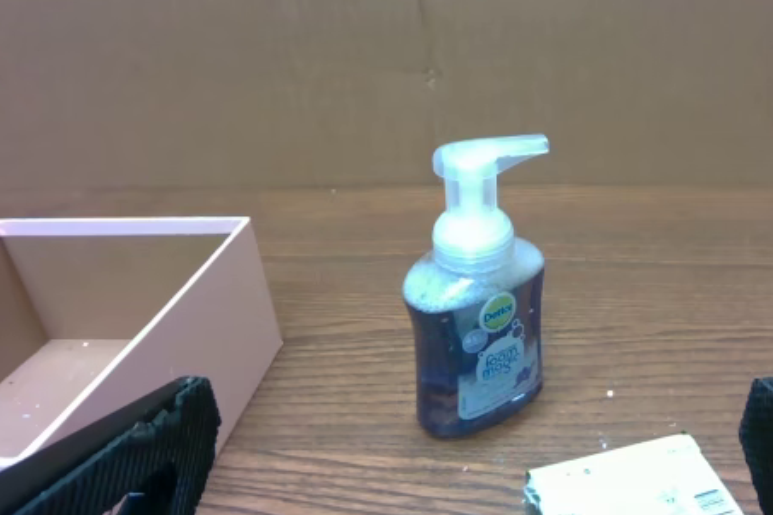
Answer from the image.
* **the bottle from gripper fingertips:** 0.181m
